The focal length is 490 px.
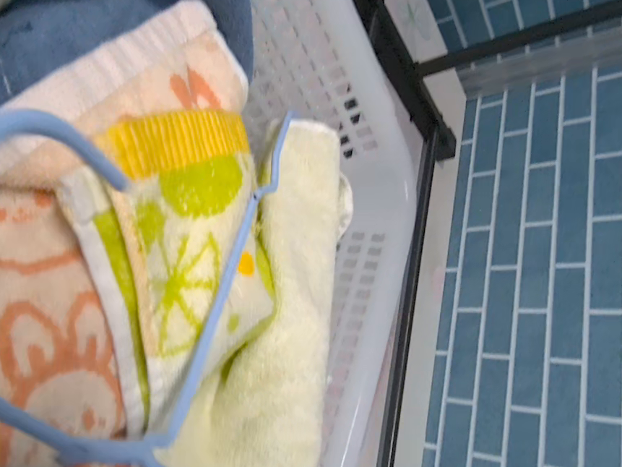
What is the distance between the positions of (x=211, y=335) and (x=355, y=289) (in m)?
0.135

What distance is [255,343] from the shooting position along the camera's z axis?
23.6 centimetres

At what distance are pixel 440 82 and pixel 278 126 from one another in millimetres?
503

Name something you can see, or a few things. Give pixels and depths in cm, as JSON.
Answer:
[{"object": "orange-cream towel", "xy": [18, 348], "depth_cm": 14.1}, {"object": "blue towel", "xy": [92, 13], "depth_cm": 21.3}, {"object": "pale yellow towel", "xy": [264, 366], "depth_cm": 23.3}]

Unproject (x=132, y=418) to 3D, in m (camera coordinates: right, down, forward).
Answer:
(-0.067, 0.065, 0.171)

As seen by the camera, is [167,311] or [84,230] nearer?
[84,230]

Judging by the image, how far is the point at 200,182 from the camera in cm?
20.4

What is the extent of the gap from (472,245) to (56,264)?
699 mm

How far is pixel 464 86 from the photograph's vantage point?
2.855 feet

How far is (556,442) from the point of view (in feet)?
1.974

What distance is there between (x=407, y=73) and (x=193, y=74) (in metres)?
0.398

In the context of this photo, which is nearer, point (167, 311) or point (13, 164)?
point (13, 164)

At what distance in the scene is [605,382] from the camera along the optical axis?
0.607 meters

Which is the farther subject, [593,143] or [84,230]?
[593,143]

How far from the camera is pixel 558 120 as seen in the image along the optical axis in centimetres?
78.9

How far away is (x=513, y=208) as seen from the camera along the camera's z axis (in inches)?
30.09

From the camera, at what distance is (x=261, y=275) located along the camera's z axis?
0.236 metres

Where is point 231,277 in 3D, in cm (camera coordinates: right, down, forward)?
(-3.6, 1.9, 21.3)
